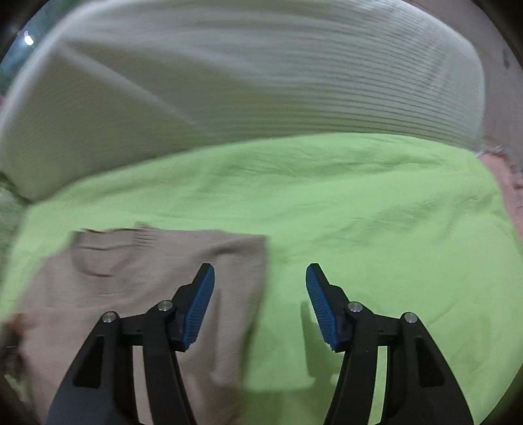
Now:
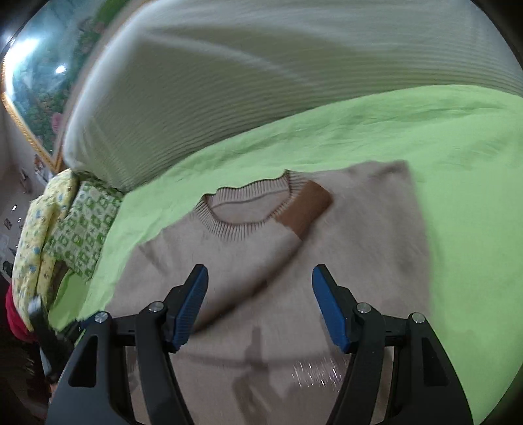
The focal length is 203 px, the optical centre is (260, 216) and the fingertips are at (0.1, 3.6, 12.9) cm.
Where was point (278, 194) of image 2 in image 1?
[128, 248]
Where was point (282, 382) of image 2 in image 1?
out of view
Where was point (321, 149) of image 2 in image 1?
[181, 203]
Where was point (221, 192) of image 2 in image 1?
[87, 233]
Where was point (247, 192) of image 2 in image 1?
[107, 239]
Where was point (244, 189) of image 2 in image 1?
[105, 235]
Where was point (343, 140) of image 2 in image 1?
[209, 193]
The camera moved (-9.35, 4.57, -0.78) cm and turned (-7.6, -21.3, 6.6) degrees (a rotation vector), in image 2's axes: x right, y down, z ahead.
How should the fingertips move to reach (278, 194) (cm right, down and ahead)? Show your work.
Same point in image 1: (128, 248)
Lens distortion: too large to triangulate
Depth ~ 25.7 cm
Right of the camera = (x - centre x) * depth / focal length = (278 - 260) * 25.7 / 203 = 2.3 cm
Down from the camera = (y - centre y) * depth / focal length = (194 - 216) * 25.7 / 203 = -2.8 cm
Offset = (right, down, depth) - fingertips = (2.3, -2.8, 25.7) - (0.1, 3.6, 12.9) = (2.2, -6.4, 12.8) cm
If I closed now, would that point be between the fingertips? no
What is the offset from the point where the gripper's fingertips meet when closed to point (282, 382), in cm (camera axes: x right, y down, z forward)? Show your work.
Same point in image 1: out of view, so can't triangulate
Depth ~ 13.6 cm
Right of the camera ~ 2.0 cm
Down from the camera ~ 15.0 cm
Offset = (right, down, depth) - fingertips = (2.0, 15.0, 13.6) - (0.1, 3.6, 12.9) = (1.9, 11.4, 0.7) cm
If I closed now, would that point be between the fingertips? no
